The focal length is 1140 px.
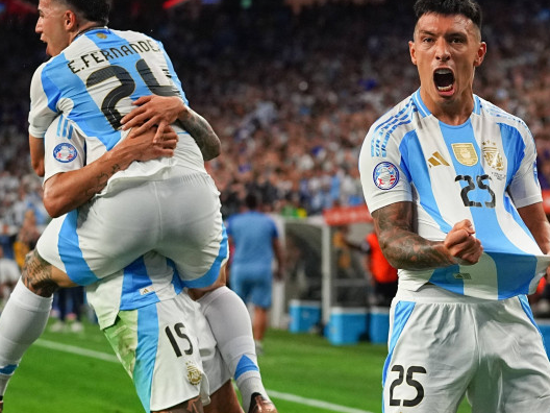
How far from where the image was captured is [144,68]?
4.34 metres

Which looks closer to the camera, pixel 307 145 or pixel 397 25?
pixel 307 145

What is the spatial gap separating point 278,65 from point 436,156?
33.8 meters

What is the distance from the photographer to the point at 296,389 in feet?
37.5

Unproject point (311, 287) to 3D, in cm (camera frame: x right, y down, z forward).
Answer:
(66, 144, 2026)

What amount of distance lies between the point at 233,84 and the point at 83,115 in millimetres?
33675

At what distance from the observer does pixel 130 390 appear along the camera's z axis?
11.1 metres

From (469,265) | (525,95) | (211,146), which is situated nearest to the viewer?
(469,265)

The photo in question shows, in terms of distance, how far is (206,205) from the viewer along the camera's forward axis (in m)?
4.29

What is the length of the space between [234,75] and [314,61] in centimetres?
317

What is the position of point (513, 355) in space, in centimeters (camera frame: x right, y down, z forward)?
(81, 50, 384)

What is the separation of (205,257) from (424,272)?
3.02ft

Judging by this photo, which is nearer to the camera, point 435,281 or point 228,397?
point 435,281

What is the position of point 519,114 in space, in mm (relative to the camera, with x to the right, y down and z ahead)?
(5648, -2132, 26228)

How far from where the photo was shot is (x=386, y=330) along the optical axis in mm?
17542

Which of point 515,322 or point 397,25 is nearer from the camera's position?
point 515,322

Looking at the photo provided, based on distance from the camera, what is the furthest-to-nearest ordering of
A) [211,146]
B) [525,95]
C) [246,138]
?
1. [246,138]
2. [525,95]
3. [211,146]

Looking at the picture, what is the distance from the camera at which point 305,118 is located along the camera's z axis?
107ft

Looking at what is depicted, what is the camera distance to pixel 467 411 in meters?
10.1

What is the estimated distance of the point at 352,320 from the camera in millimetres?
17793

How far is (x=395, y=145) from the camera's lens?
3.92 metres

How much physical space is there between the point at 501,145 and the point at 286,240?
55.3ft

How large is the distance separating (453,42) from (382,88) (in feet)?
94.7
